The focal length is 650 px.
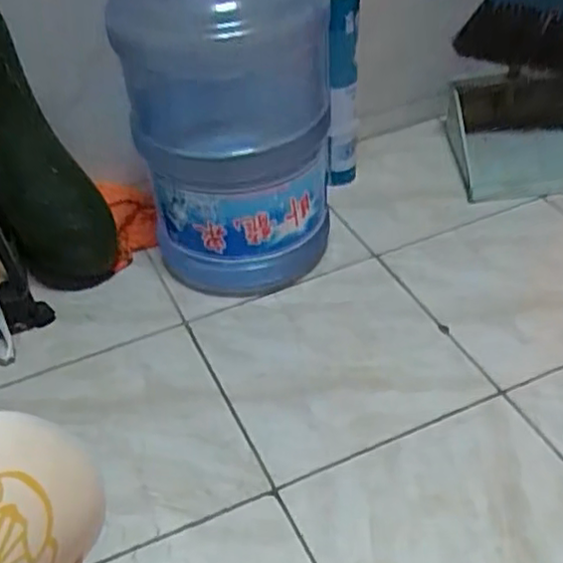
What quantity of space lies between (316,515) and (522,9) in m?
0.83

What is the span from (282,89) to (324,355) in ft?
1.04

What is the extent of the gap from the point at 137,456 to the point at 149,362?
0.492ft

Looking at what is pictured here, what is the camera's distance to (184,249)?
0.92 m

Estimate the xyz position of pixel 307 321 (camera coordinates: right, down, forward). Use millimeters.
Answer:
(36, 58, 895)

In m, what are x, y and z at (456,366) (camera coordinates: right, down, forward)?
(0.218, 0.108, 0.815)

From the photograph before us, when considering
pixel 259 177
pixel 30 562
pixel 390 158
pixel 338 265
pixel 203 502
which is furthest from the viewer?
pixel 390 158

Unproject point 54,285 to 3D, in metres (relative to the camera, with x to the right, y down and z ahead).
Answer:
(-0.334, 0.010, 0.966)

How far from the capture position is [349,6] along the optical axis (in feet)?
3.17

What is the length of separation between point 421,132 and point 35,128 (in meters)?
0.69

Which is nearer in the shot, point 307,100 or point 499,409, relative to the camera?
point 499,409

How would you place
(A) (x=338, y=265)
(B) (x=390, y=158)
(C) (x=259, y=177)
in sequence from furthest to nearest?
(B) (x=390, y=158) → (A) (x=338, y=265) → (C) (x=259, y=177)

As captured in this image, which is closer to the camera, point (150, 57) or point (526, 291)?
point (150, 57)

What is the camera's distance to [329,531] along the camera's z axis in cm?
65.3

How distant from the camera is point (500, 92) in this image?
46.81 inches

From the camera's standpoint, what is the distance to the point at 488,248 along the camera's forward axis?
1004 millimetres

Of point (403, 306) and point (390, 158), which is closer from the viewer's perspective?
point (403, 306)

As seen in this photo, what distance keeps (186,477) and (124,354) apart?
0.22 metres

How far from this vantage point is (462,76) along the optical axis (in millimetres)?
1178

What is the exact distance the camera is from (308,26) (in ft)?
2.56

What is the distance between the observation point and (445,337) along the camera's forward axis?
0.86 metres

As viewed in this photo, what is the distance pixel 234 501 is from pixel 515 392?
367 millimetres

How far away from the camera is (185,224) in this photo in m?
0.88
